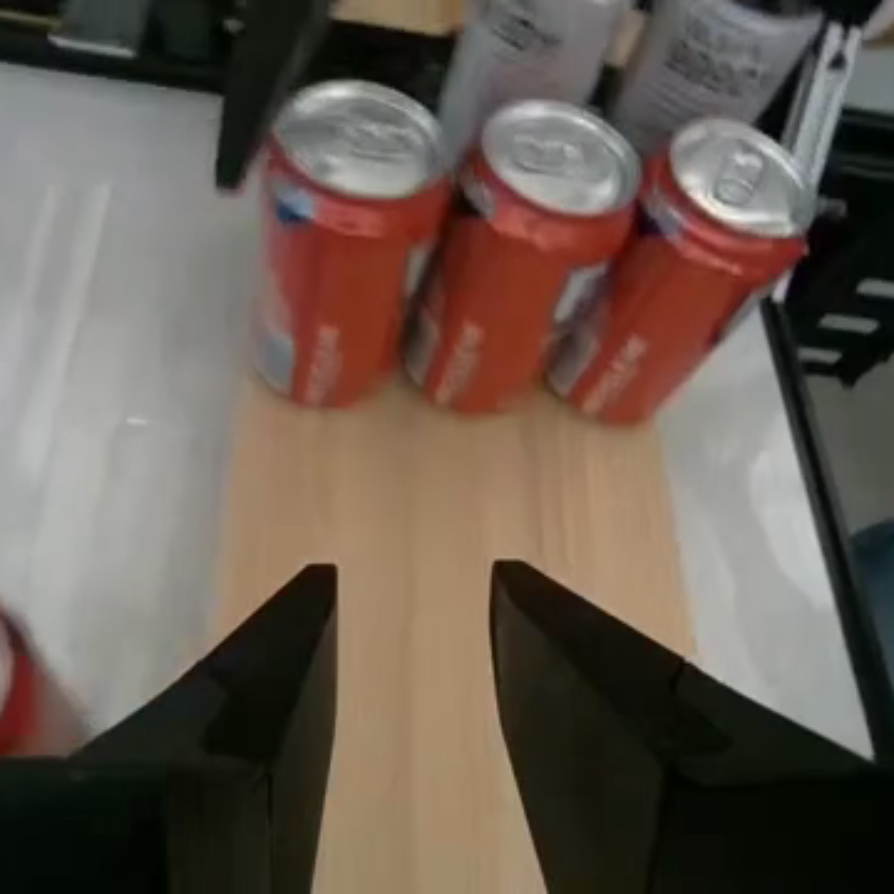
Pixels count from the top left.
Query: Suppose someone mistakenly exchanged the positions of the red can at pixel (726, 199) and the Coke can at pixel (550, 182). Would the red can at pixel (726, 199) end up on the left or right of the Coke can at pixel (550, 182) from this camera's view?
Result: Left.
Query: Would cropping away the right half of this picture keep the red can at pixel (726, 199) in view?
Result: No.
